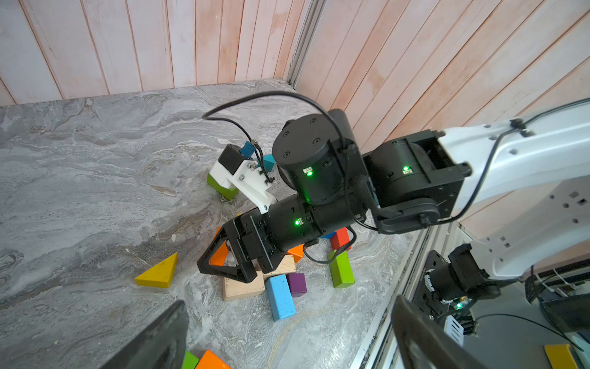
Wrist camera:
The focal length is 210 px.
Sideways, where's the orange block seen at [210, 358] compared to the fingertips? Roughly is fine. Spell it out.
Answer:
left four inches
Is the green brick seen at [341, 269] to the gripper's left or to its right?
Answer:
right
up or down, gripper frame, gripper line to the orange block seen at [210, 358], how far
Roughly is fine. Spell it out.
Answer:
down eight inches
